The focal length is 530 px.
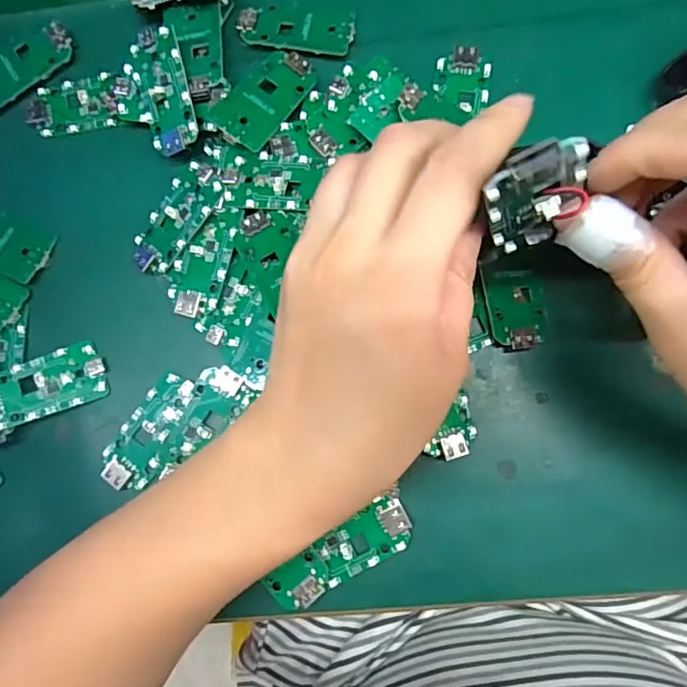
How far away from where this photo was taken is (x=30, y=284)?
0.954 feet

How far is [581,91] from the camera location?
27.3 centimetres

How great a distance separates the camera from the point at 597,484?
0.259 meters

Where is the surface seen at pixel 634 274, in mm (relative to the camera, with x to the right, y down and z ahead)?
(93, -22, 169)

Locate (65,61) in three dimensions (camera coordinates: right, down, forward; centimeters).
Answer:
(-15.8, -16.0, 30.1)

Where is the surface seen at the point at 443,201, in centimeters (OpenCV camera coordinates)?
(2.8, -4.0, 15.0)

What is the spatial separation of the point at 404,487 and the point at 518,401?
0.232ft

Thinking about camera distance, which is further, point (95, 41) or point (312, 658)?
point (312, 658)

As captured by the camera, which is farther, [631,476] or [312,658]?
[312,658]

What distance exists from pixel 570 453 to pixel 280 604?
15.8 centimetres

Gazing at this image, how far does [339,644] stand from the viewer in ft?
1.161

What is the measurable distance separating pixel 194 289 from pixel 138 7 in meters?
0.164

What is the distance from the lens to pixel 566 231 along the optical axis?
17.5 centimetres

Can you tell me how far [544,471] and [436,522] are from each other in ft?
0.194

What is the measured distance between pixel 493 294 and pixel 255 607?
19.0 centimetres

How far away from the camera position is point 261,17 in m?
0.296

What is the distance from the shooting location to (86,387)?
0.280 m

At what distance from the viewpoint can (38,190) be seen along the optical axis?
0.981ft

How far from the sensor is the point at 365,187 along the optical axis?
0.542ft

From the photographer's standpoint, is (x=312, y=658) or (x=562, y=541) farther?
(x=312, y=658)

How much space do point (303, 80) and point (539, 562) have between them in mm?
278

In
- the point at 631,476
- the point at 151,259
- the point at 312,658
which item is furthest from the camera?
the point at 312,658

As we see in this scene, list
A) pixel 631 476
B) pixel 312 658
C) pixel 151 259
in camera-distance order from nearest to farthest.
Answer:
pixel 631 476, pixel 151 259, pixel 312 658
